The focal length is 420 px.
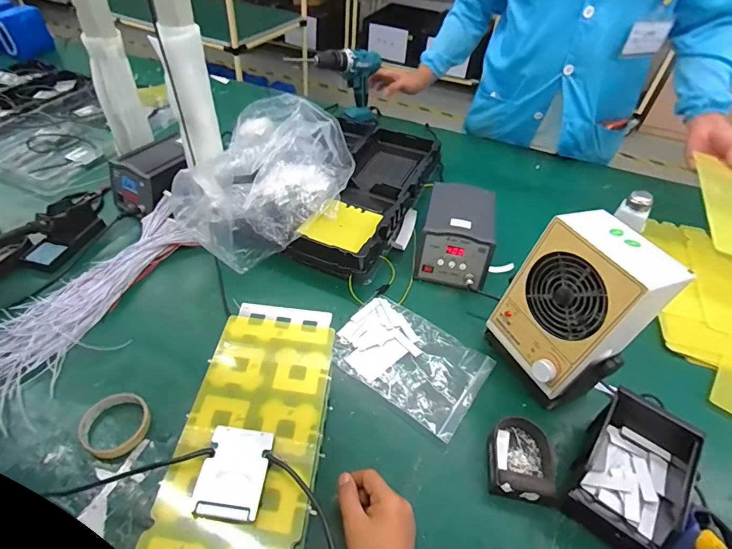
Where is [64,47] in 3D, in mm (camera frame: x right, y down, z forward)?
(-1119, -840, 1498)

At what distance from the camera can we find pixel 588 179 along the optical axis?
106.3cm

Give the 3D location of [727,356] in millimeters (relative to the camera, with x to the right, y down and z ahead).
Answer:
(561, 128, 696)

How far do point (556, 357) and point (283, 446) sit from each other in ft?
1.225

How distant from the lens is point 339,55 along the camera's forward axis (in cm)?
102.3

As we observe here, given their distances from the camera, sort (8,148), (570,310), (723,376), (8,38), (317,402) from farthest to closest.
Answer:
(8,38), (8,148), (723,376), (570,310), (317,402)

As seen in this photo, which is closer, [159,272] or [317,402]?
[317,402]

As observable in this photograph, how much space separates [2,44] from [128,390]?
1.502m

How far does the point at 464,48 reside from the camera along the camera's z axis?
1.120 meters

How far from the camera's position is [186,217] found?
80.5 centimetres

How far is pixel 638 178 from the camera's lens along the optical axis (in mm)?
1014

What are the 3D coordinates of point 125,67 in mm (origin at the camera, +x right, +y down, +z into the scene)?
(-468, -402, 791)

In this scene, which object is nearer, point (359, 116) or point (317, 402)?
point (317, 402)

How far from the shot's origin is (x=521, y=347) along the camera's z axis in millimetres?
619

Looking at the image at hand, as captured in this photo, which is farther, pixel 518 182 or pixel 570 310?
pixel 518 182

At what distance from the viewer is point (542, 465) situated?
1.850 ft

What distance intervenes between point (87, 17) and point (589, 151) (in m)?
1.152

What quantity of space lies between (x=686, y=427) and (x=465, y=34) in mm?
979

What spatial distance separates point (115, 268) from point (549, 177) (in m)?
1.008

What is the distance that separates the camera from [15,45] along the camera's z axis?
1.356m

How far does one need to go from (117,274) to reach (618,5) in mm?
1084

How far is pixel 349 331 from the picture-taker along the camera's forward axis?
0.695 meters

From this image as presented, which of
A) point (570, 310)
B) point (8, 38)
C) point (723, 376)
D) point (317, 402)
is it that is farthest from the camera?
point (8, 38)
